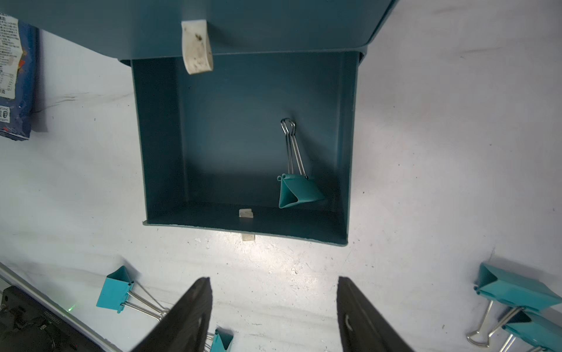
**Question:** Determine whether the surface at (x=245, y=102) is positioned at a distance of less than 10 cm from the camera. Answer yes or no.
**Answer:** no

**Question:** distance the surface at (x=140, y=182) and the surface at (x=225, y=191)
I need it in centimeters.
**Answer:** 12.0 cm

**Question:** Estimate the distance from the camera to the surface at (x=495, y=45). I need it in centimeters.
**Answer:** 16.8 cm

